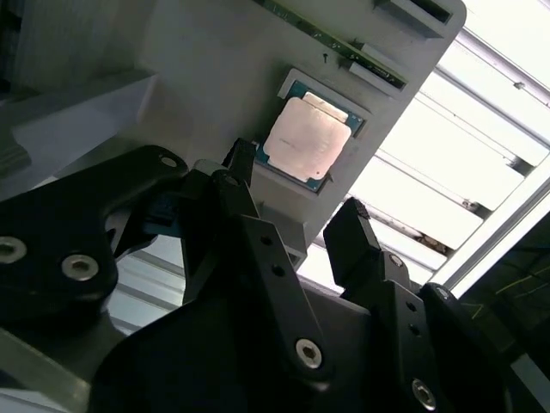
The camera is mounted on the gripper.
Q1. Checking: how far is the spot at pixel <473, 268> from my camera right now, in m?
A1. Close to 0.27 m.

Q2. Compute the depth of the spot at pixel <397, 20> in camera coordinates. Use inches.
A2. Close to 7 in.

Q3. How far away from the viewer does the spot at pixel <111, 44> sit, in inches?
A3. The spot at pixel <111, 44> sits about 8 in away.

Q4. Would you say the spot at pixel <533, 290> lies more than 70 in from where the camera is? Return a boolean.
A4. false

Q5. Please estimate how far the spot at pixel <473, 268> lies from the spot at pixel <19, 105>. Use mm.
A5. Looks like 304 mm.

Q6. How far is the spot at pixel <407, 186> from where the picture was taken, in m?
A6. About 0.24 m.

